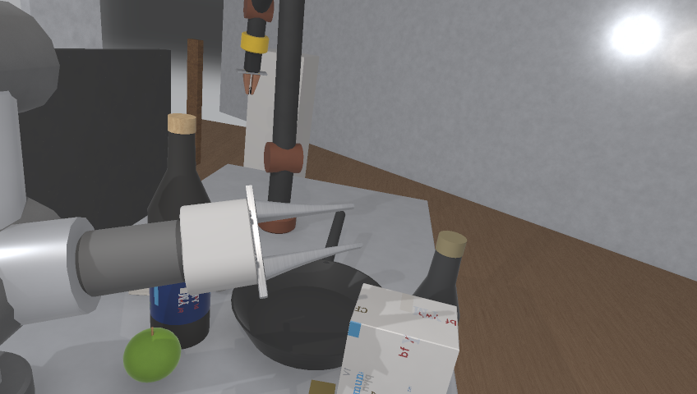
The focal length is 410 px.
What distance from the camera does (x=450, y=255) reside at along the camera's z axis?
42.9 cm

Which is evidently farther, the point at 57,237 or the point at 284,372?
the point at 284,372

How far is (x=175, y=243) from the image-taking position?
0.285m

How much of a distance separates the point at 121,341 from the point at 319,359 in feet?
0.863

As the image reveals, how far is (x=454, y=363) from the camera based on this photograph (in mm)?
366

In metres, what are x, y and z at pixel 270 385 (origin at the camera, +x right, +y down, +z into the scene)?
(-0.097, 0.233, 0.507)

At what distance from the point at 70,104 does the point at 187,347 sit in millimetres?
625

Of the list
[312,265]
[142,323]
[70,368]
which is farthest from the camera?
[312,265]

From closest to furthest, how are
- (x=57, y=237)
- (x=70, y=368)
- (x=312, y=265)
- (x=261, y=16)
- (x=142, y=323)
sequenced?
1. (x=57, y=237)
2. (x=70, y=368)
3. (x=142, y=323)
4. (x=312, y=265)
5. (x=261, y=16)

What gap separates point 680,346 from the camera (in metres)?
2.037

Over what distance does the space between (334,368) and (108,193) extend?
0.796 meters

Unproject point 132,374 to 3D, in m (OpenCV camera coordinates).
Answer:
(-0.242, 0.200, 0.461)

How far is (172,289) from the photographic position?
19.83 inches

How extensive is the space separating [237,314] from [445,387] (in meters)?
0.305

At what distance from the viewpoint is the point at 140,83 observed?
1.078 meters

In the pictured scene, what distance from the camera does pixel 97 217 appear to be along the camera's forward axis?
39.70 inches

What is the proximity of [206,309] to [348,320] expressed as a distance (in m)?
0.216

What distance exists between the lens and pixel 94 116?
0.933 meters

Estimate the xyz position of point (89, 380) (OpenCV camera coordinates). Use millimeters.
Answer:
(-300, 213, 475)

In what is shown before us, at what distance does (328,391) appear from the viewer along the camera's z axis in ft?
1.555

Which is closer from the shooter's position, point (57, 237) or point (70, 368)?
point (57, 237)

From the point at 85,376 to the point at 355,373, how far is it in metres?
0.329

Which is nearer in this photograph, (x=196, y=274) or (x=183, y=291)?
(x=196, y=274)
